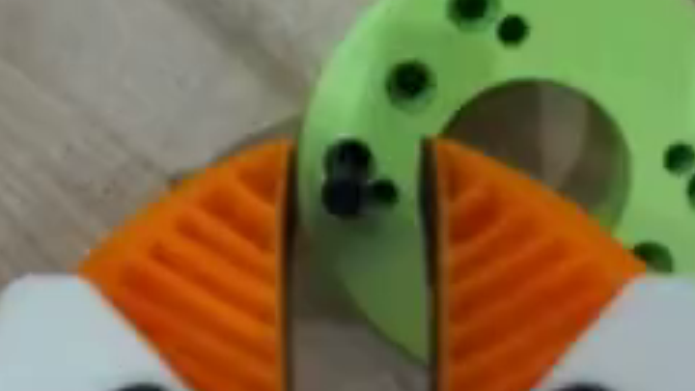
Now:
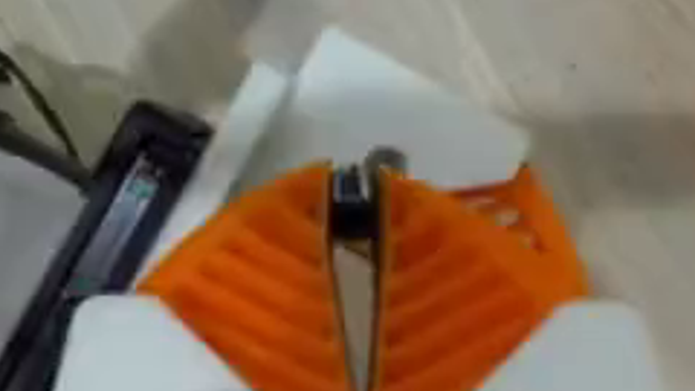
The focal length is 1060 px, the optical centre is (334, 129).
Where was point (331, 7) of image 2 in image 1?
out of view
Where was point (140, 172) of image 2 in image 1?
out of view
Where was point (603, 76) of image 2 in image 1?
out of view
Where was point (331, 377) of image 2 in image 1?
on the gripper
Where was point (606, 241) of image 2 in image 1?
out of view
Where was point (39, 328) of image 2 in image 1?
out of view
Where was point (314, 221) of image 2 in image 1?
on the gripper
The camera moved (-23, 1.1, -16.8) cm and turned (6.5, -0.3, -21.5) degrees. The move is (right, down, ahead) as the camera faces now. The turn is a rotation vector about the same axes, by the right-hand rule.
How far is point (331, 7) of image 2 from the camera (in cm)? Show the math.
Same point in image 1: out of view, so can't triangulate
Depth by eye: about 41.1 cm
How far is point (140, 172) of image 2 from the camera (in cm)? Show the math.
Same point in image 1: out of view, so can't triangulate
Depth by eye: about 22.2 cm
